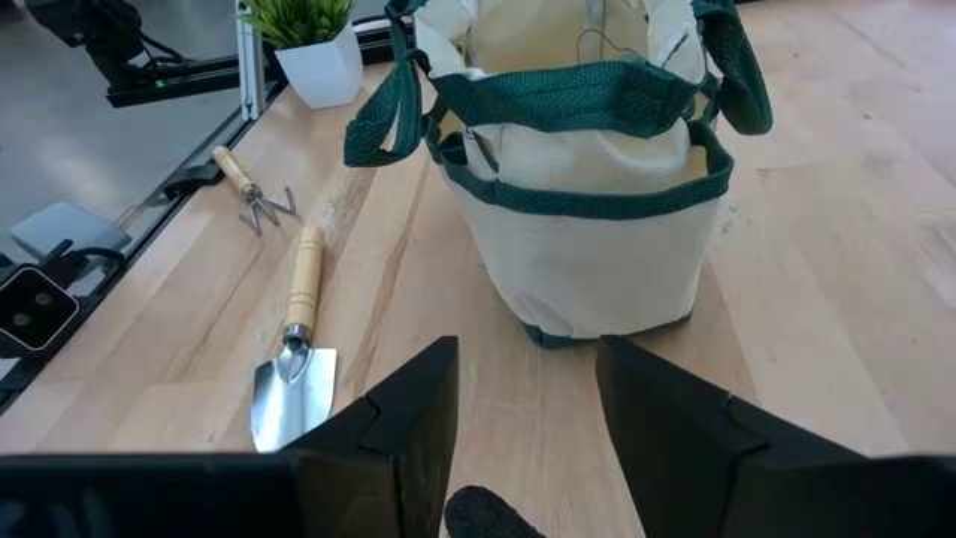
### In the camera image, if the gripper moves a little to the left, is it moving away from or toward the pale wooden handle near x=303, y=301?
toward

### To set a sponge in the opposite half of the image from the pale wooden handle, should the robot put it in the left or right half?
right

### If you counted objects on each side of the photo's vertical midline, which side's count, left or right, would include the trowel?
left

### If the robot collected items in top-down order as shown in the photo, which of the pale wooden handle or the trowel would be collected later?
the trowel

